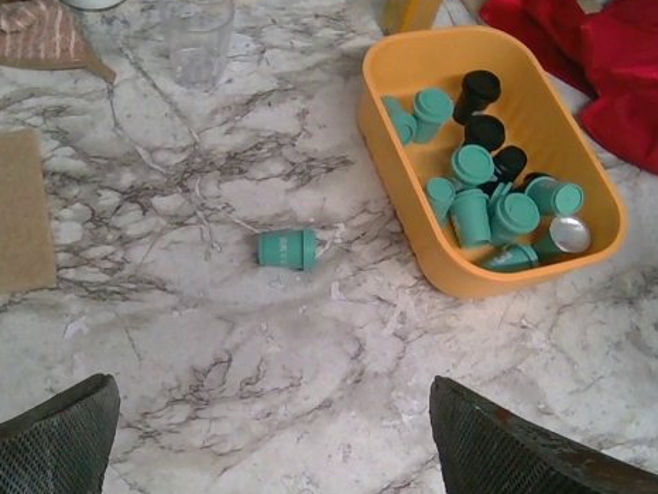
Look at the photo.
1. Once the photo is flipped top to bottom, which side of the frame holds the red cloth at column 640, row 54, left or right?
Right
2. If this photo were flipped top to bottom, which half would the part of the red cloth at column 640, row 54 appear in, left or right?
Right
